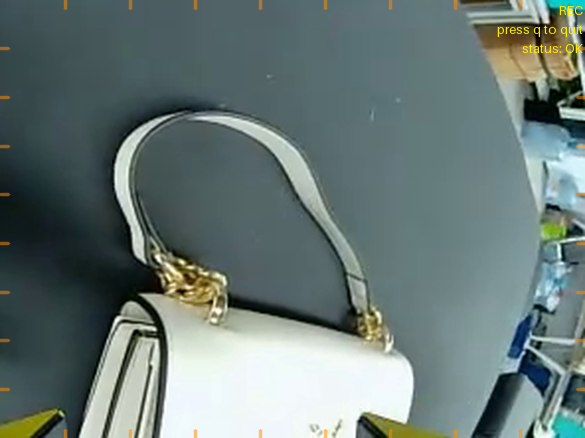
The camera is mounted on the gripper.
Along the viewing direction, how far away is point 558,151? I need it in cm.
approximately 306.7 centimeters
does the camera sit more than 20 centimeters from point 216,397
no
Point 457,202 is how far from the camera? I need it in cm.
approximately 38.2 centimeters
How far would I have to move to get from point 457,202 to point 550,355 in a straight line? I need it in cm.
approximately 488.9 centimeters
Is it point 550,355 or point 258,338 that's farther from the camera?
point 550,355
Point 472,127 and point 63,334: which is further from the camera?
point 472,127
